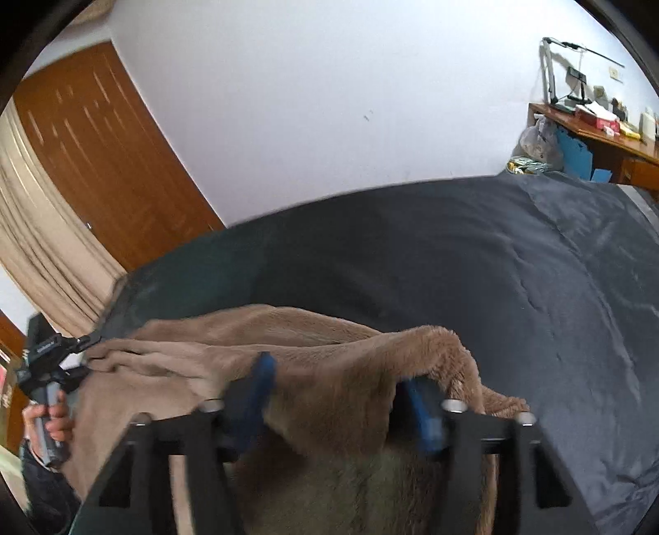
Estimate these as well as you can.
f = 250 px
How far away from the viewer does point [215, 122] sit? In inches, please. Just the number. 45.5
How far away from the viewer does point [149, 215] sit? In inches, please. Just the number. 45.5
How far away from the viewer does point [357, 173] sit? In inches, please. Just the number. 55.0
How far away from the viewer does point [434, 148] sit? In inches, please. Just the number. 47.1
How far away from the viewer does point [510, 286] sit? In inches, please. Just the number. 6.7
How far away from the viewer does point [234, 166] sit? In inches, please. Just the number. 55.4
